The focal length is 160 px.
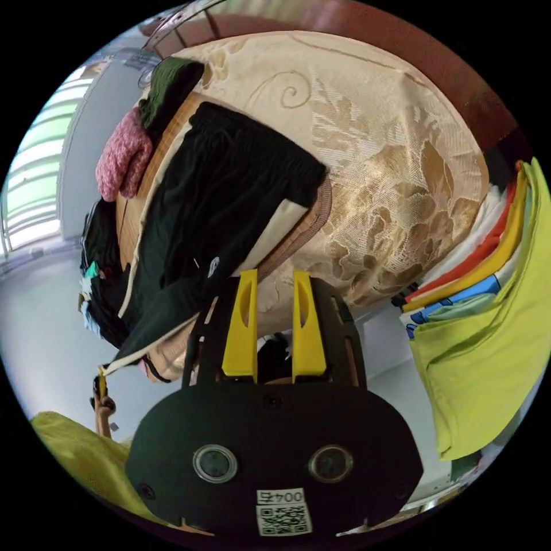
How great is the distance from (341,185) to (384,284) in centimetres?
17.0

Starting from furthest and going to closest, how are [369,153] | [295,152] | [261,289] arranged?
[261,289] → [295,152] → [369,153]

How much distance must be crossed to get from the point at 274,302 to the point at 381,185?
264 millimetres

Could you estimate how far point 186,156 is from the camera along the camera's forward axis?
0.311 meters

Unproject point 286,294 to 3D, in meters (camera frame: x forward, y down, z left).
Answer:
(0.290, 0.028, -0.017)

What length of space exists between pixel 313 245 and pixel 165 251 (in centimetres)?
46.0

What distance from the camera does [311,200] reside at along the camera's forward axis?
21.8 cm

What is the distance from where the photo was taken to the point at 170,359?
0.691 metres

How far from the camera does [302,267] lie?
0.851 ft

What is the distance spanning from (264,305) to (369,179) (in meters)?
0.279

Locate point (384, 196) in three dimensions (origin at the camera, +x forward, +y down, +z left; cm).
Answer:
(17.2, -11.4, -14.6)

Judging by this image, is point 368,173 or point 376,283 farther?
point 376,283

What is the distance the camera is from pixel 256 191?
0.764ft

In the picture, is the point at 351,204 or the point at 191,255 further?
the point at 191,255

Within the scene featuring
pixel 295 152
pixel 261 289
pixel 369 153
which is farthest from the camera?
pixel 261 289

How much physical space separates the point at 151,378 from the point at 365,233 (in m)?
2.172

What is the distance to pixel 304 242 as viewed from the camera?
0.807ft

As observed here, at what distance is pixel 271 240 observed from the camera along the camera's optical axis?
24.0 centimetres

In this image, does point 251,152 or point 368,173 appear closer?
point 368,173

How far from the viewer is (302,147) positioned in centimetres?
19.8

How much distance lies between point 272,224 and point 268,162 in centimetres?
10.6

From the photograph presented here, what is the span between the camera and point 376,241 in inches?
8.21

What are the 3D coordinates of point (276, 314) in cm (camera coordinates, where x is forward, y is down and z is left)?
(31.8, 7.1, 0.0)
